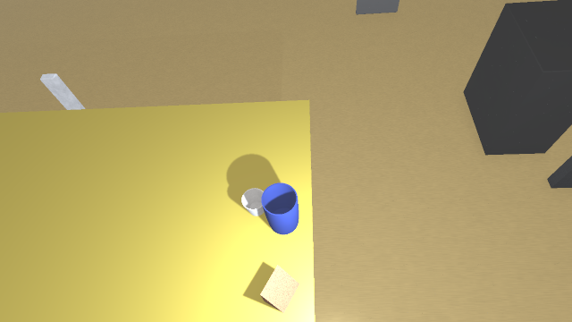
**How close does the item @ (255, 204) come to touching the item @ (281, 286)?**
20.1 cm.

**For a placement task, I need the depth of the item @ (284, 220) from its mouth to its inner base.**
16.1 cm.

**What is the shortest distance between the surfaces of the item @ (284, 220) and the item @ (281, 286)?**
12.2 cm.

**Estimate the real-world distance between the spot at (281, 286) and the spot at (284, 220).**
19.4 cm.

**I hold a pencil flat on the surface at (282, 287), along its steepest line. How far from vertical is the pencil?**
39°.

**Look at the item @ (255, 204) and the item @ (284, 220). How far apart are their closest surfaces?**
1.2 cm.

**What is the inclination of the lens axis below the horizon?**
57°.

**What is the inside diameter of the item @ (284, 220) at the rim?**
10.3 cm.

